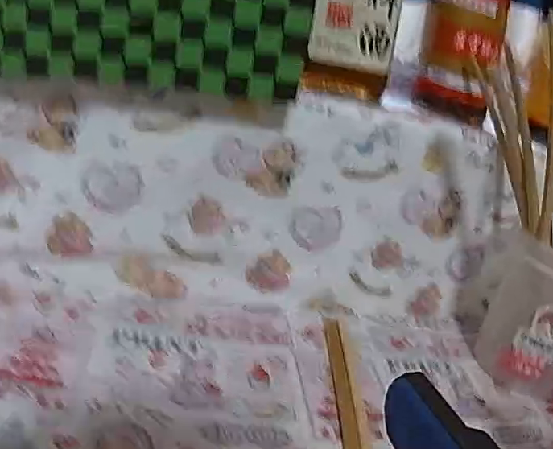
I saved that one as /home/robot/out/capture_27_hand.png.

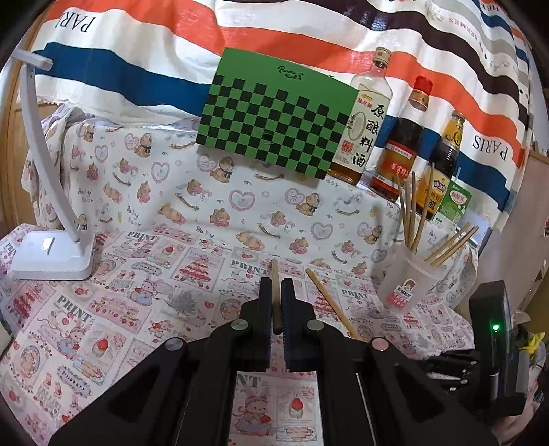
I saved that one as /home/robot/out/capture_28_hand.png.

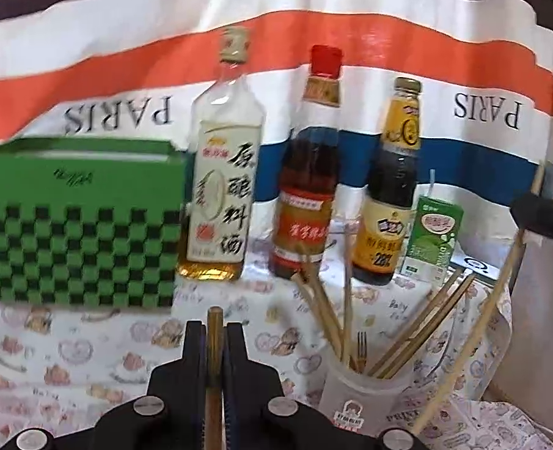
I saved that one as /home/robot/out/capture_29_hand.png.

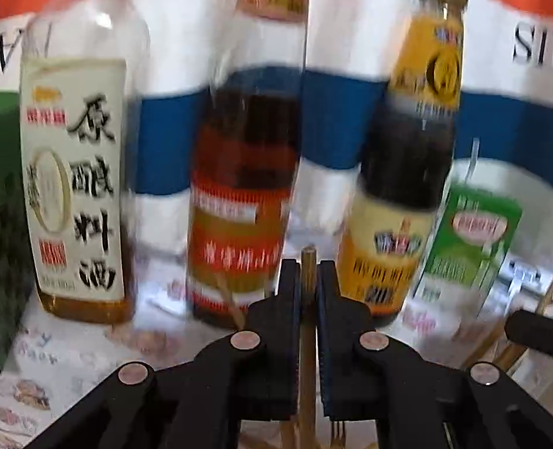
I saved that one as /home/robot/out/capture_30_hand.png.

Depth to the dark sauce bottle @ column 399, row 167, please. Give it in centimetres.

20.6 centimetres

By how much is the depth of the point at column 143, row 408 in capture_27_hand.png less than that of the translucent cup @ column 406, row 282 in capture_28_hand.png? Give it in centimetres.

4.7 centimetres

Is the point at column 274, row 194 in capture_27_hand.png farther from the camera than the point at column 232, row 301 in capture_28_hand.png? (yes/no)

yes

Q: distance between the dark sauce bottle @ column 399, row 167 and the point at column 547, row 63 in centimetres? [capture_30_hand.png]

18.3 centimetres

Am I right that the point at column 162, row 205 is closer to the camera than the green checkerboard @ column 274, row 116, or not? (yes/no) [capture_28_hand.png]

no

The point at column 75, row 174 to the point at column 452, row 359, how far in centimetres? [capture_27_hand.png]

28.2 centimetres

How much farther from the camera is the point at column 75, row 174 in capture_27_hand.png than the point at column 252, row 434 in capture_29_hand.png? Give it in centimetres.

20.2 centimetres

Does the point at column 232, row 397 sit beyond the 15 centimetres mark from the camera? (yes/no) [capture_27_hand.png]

yes

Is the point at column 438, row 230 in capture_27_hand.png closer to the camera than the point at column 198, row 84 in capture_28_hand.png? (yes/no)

no

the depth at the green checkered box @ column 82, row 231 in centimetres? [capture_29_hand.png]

27.0 centimetres

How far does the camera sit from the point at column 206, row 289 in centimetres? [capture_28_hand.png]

22.9 centimetres

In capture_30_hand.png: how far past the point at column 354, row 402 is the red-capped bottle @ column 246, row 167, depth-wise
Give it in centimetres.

11.7 centimetres

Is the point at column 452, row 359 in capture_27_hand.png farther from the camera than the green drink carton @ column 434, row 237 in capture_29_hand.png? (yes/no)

no

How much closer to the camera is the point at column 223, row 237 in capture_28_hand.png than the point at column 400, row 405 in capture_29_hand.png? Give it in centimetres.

11.9 centimetres

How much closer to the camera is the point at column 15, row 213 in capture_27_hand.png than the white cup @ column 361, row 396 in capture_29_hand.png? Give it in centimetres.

6.6 centimetres

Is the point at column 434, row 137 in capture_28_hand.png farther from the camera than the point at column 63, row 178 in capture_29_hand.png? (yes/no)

yes

